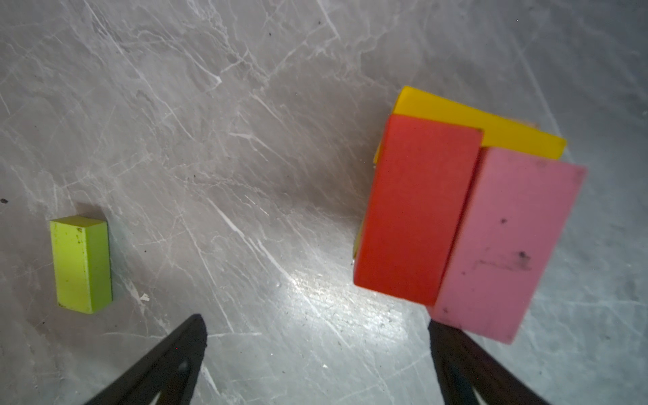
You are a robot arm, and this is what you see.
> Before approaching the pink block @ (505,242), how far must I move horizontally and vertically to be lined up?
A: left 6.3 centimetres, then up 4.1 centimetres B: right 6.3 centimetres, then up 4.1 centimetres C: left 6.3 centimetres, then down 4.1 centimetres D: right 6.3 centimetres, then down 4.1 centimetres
B
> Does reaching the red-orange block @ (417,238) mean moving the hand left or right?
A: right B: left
A
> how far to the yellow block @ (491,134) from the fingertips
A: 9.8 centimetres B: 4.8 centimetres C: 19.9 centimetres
A
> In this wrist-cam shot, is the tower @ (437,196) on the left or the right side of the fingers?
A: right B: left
A
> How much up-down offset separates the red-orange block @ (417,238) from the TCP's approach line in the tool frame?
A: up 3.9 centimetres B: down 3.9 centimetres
A
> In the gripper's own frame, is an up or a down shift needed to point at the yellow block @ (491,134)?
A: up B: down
A
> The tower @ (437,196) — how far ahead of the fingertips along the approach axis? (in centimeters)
0.6 centimetres
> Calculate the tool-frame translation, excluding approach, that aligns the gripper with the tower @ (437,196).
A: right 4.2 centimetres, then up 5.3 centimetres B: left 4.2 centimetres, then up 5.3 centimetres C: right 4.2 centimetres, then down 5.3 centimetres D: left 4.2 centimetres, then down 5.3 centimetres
A
